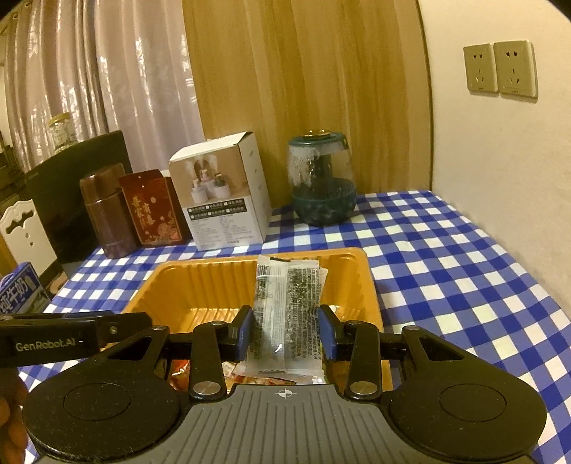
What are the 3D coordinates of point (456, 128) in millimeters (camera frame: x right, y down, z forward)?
(339, -234, 410)

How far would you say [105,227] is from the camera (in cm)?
47.3

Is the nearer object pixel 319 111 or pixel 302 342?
pixel 302 342

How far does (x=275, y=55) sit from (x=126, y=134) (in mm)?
1244

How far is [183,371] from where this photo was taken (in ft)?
0.72

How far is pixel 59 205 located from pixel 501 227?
45.29 inches

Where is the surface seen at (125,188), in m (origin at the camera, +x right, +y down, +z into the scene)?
(-0.319, -0.116, 0.456)

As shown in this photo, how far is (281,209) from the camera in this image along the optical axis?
57.7 centimetres

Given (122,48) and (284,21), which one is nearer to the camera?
(284,21)

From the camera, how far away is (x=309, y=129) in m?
0.51

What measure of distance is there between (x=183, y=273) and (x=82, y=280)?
32.1 centimetres

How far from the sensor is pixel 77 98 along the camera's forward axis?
105.2 cm

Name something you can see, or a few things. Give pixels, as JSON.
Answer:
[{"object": "clear speckled snack packet", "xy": [288, 303]}]

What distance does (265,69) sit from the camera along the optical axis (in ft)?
1.45

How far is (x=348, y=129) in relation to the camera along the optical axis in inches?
19.97

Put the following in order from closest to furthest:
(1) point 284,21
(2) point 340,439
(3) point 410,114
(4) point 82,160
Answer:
(2) point 340,439
(1) point 284,21
(3) point 410,114
(4) point 82,160

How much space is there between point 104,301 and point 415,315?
1.566 ft

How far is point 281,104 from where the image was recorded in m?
0.48
